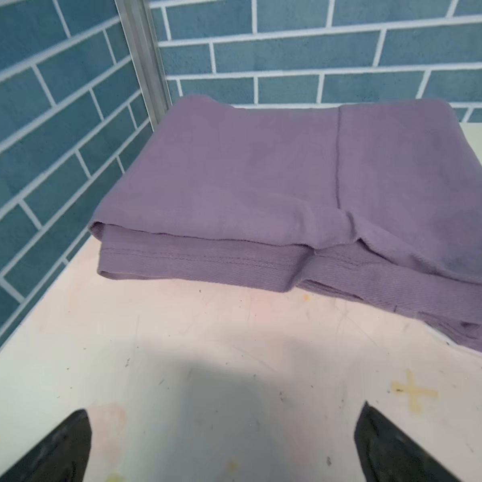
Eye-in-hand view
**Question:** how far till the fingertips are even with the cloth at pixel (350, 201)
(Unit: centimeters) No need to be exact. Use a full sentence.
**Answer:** Only counting the approach direction, the cloth at pixel (350, 201) is forward of the fingertip plane by 16 centimeters.

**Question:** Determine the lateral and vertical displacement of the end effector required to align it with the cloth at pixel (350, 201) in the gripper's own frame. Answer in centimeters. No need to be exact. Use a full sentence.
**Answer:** The in-plane displacement from the gripper axis to the cloth at pixel (350, 201) amounts to 10 centimeters right and 2 centimeters up.

